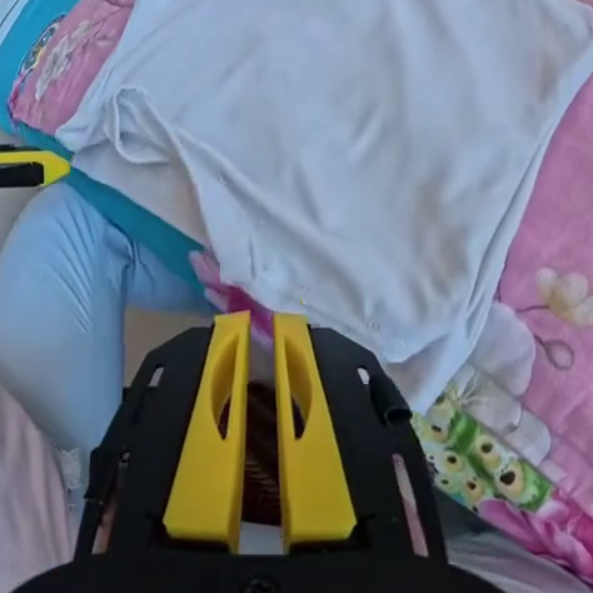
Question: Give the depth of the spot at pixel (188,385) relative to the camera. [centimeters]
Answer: 8.5cm

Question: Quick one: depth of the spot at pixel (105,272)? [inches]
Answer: 14.9in

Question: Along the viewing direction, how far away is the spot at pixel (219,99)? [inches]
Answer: 9.8in

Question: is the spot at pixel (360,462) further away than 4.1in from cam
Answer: no

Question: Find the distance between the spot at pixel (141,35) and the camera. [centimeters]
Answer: 30.7cm

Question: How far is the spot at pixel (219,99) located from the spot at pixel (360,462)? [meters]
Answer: 0.271m

